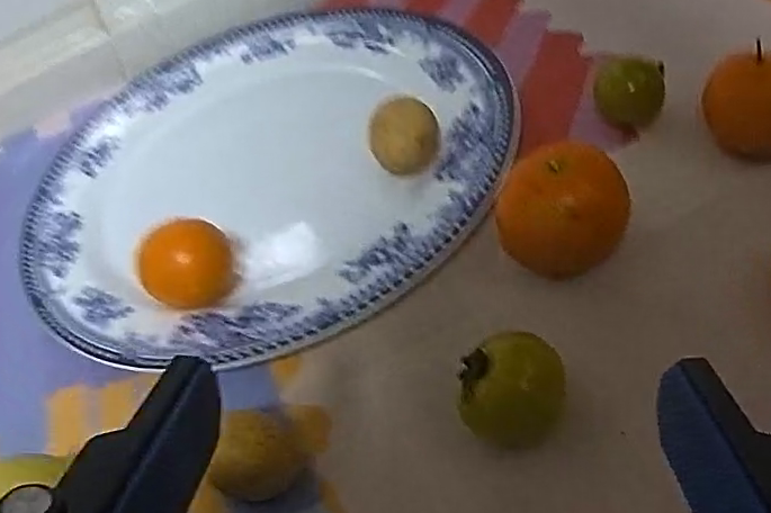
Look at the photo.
Query: Which direction of camera yaw, left or right, would take the small green fruit seen at 511,389 farther from the middle of the image?
Result: Left.
Query: To hide the small green fruit seen at 511,389, which half of the photo should you cover, the right or left?
Result: Right.
Query: With one ping from a sonar on the camera, would it pick up the echo off the small green fruit seen at 511,389 after the one off the small tan fruit seen at 404,134?
Result: No.
